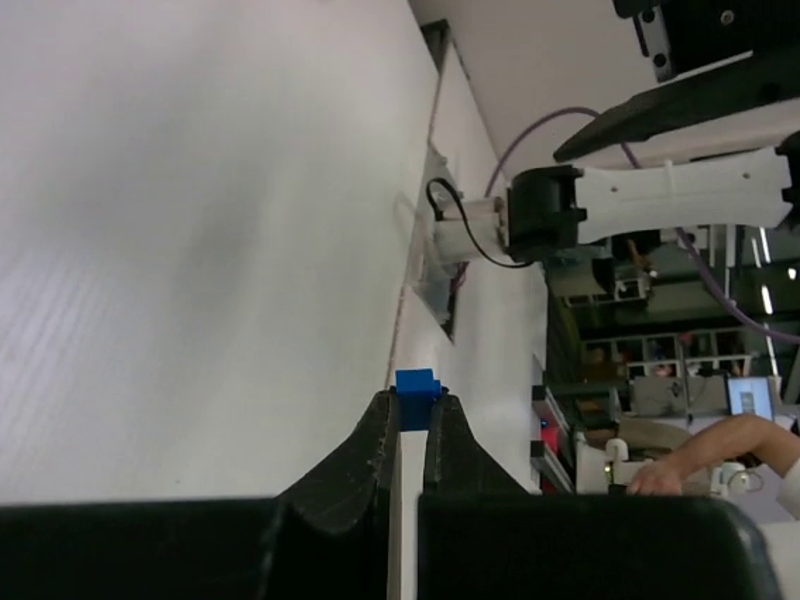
the blue lego len - 0.6 inches
viewer distance to the blue lego - 5.5 inches
